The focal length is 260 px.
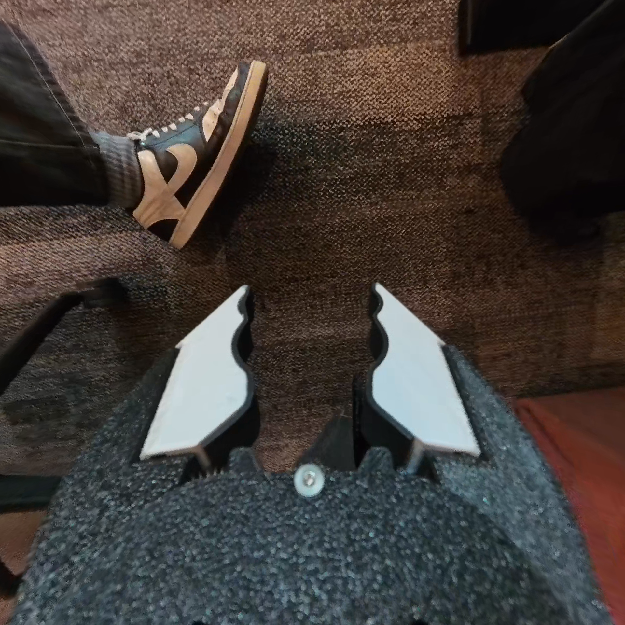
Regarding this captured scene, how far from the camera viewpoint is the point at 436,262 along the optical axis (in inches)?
20.73

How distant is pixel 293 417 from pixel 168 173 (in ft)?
1.66

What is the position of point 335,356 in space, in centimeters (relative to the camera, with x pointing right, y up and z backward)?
(4.9, -9.4, -55.7)

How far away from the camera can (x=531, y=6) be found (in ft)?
1.39

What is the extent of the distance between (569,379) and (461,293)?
1.107ft

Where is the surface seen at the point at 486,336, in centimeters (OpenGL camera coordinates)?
(37.3, -5.1, -56.4)

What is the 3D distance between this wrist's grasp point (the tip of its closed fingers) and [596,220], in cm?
70.1

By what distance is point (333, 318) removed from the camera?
0.54m

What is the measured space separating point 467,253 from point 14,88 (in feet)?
2.19

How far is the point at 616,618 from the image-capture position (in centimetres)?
41.8

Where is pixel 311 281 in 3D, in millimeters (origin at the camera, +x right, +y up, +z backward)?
(-2, 62, -521)

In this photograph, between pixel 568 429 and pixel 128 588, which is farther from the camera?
pixel 568 429

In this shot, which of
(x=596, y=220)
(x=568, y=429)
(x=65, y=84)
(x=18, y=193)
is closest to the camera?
(x=18, y=193)

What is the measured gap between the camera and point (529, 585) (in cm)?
3.9

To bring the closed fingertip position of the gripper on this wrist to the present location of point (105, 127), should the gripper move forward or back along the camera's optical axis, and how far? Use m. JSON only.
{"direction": "forward", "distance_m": 0.294}

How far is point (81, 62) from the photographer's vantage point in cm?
42.5

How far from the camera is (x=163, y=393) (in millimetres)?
74

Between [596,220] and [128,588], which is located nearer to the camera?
[128,588]

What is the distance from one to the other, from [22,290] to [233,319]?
645mm

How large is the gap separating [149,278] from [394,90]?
22.05 inches

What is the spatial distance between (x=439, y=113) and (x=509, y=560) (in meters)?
0.62

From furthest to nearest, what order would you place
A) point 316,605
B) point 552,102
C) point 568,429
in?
1. point 568,429
2. point 552,102
3. point 316,605

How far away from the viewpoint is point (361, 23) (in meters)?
0.44

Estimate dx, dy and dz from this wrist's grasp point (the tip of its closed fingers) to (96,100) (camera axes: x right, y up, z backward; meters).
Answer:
(-0.359, 0.339, -0.285)

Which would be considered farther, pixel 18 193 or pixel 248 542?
pixel 18 193

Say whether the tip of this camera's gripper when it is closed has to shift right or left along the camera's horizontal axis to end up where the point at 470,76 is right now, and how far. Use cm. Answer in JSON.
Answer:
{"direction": "right", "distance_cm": 27.8}

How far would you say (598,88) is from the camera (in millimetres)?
339
